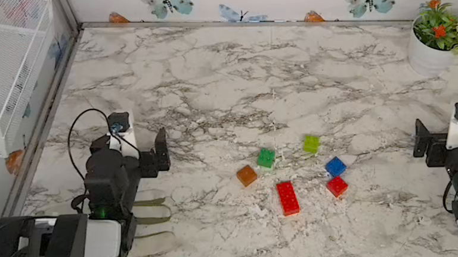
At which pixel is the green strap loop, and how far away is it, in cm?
(149, 202), 91.0 cm
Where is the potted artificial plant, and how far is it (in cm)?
(437, 35), 100.4 cm
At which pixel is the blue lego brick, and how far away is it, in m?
(334, 166), 0.952 m
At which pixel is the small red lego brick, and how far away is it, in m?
(337, 185), 0.922 m
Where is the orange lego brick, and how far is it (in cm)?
(245, 175), 93.7 cm
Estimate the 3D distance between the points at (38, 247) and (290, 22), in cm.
89.6
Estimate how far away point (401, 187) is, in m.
0.937
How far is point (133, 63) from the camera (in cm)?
115.0
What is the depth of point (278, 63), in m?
1.153
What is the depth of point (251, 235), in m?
0.876
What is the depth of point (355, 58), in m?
1.166
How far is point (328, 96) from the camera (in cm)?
108.1
